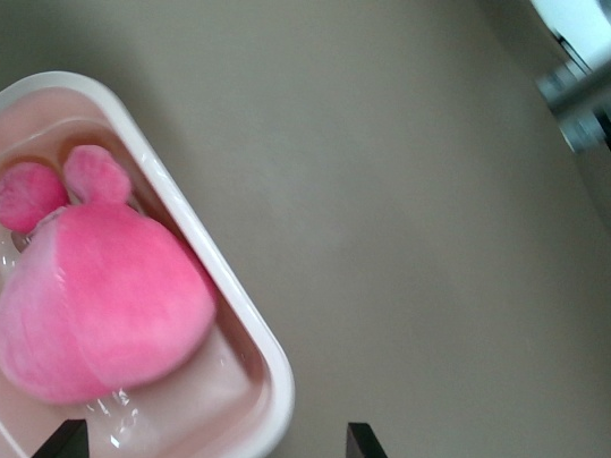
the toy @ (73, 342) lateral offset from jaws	0.109 metres to the left
